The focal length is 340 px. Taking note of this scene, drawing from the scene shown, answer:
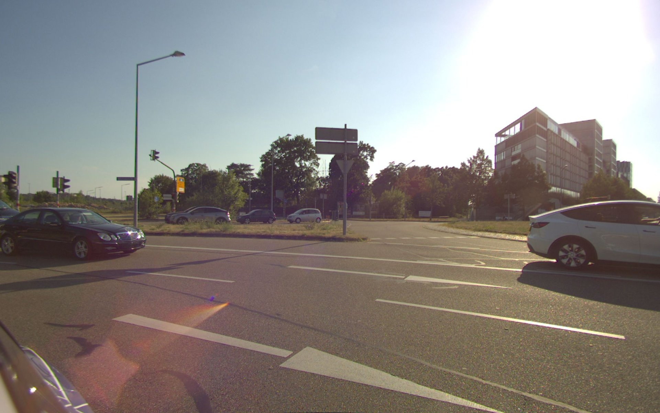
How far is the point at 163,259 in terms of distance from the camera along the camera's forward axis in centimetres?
1036

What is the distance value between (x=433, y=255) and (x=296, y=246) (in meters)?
5.42

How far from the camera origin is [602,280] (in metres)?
7.66

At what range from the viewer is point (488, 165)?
6260cm

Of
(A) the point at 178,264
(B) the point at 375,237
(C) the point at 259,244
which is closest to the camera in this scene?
(A) the point at 178,264

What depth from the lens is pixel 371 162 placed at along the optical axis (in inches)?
2796

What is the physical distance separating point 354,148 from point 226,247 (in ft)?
23.3

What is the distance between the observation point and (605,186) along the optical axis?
76.9 meters

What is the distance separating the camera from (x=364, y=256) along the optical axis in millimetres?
11005

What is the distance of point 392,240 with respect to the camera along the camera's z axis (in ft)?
54.2

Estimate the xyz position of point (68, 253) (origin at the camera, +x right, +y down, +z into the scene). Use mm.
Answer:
(-7276, 1328, 9729)

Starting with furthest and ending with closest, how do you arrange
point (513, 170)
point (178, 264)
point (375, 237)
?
point (513, 170) > point (375, 237) > point (178, 264)

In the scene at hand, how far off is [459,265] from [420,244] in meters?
5.45

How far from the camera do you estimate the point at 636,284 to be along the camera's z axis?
6894 millimetres

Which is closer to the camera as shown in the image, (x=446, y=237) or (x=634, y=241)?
(x=634, y=241)

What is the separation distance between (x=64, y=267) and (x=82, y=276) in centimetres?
169

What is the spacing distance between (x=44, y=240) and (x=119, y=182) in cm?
1146

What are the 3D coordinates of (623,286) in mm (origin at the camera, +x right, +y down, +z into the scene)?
(5666, 1499, 6516)

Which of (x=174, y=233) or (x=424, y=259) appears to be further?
(x=174, y=233)

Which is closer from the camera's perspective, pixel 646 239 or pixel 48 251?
pixel 646 239

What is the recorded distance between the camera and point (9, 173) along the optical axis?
1823 centimetres

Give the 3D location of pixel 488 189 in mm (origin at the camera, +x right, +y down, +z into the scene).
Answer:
(28510, -2710, 59675)

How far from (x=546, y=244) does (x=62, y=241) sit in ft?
42.4
